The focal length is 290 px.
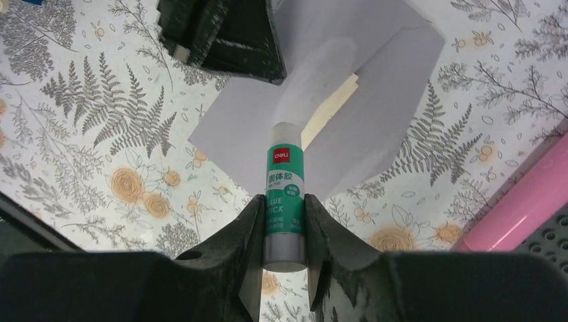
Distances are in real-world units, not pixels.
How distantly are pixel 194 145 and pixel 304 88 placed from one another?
0.414 ft

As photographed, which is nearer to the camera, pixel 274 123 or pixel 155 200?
pixel 274 123

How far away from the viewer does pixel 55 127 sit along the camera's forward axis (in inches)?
12.63

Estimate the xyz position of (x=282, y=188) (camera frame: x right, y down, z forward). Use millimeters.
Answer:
(-2, 12, 137)

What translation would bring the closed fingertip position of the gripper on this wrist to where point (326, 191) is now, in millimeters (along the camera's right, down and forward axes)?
(40, 8, 137)

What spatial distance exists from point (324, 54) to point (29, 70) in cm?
31.6

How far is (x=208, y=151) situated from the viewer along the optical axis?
0.30 meters

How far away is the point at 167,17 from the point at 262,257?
0.452ft

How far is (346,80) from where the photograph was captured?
259 mm

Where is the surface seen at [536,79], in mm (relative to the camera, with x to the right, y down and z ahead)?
(206, -70, 236)

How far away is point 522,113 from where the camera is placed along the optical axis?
0.797 ft

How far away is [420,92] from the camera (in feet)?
0.83

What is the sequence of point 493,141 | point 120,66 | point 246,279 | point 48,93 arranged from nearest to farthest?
point 246,279 → point 493,141 → point 120,66 → point 48,93

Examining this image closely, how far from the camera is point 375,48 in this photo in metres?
0.25

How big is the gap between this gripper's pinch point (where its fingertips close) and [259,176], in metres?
0.15

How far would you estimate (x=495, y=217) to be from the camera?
247 millimetres

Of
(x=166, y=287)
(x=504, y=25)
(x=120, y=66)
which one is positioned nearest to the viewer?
(x=166, y=287)

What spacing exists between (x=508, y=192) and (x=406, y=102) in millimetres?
117

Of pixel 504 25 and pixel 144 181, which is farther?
pixel 144 181

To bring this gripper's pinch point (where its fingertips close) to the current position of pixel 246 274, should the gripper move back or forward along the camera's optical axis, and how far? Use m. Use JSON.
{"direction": "back", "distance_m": 0.068}

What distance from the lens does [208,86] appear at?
0.922 feet

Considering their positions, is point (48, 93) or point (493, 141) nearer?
point (493, 141)

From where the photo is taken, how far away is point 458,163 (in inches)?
10.26

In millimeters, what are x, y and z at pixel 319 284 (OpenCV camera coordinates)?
(10, 36, 86)

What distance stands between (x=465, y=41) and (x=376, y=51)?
0.233ft

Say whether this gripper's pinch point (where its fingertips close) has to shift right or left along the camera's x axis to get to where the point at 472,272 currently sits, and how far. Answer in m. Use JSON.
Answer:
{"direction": "right", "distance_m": 0.022}

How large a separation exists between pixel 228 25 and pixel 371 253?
16.9 cm
